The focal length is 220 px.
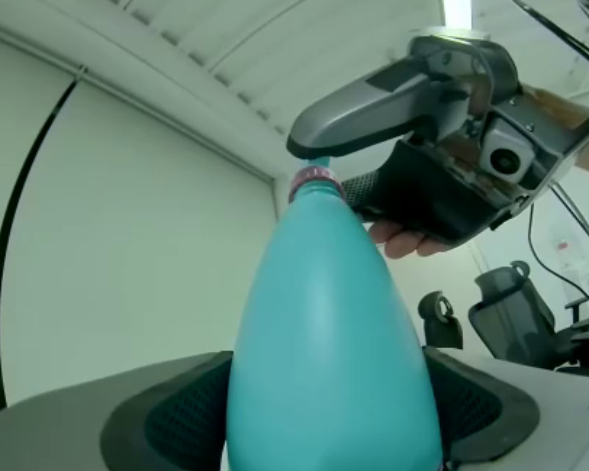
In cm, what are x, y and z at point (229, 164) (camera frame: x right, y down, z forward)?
(-55.6, -60.5, 182.4)

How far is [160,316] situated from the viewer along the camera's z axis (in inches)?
36.65

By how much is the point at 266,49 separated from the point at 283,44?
133 mm

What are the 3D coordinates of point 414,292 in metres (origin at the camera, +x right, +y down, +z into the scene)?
(1.152, 0.551, 1.887)

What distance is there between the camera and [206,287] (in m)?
1.219

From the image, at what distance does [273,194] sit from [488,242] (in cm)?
231.3

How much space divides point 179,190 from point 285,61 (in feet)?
4.090

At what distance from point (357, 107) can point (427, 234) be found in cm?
9.1

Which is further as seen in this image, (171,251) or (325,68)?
(325,68)

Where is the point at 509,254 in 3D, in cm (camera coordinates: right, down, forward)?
(217.2, 17.5, 160.3)

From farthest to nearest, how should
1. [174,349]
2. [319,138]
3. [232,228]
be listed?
[232,228] > [174,349] > [319,138]

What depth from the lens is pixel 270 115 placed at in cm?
194.0

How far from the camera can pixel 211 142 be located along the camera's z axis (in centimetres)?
165.8

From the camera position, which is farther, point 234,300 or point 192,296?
point 234,300

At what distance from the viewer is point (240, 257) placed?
1.540 m

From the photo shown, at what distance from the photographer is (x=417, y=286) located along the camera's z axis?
6.188ft

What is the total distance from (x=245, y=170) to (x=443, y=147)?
6.613 feet

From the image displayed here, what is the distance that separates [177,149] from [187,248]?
70.0 cm

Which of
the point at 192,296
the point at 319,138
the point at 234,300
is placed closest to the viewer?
the point at 319,138

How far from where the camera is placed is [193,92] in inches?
52.85

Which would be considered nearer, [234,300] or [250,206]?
[234,300]

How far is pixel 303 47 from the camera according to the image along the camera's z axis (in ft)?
4.495

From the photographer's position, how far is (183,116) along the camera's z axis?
1.424 meters
